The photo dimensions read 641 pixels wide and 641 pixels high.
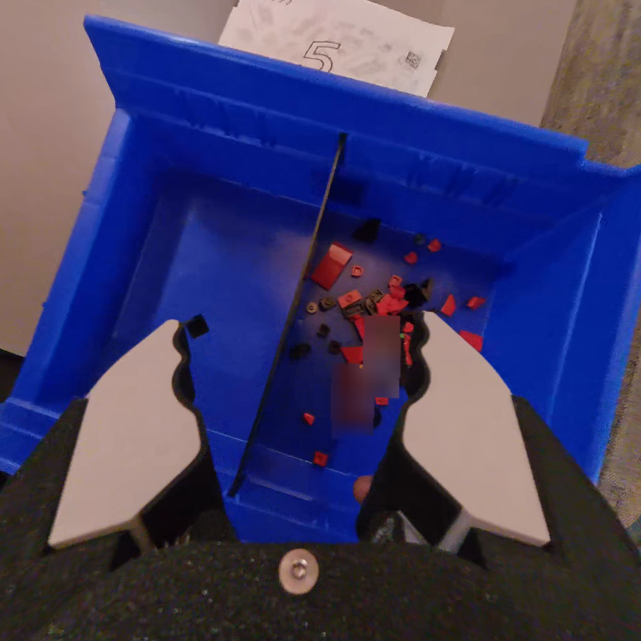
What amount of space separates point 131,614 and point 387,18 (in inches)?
14.56

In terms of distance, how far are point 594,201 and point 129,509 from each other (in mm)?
234

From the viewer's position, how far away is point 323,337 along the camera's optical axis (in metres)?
0.245

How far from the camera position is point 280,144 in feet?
0.681

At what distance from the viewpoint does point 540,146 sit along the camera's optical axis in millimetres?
162

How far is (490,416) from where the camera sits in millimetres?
81

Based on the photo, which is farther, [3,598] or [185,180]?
[185,180]

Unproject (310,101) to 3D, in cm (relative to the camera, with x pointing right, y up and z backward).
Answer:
(-0.5, 10.8, -17.4)

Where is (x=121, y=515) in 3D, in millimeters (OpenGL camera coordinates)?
(-36, -36, -57)

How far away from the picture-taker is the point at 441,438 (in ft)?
0.246

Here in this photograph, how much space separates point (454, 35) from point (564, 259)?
0.212 metres

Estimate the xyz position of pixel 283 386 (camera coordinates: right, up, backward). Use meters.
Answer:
(-0.027, -0.049, -0.238)

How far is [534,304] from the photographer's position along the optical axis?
0.206 metres

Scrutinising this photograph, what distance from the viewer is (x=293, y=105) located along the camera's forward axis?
178 millimetres

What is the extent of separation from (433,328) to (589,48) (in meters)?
1.445

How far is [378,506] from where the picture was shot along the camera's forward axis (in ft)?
0.574

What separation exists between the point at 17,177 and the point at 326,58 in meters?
0.255

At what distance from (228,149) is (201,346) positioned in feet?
0.443

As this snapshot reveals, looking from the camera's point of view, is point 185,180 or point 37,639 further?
point 185,180

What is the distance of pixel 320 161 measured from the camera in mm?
212
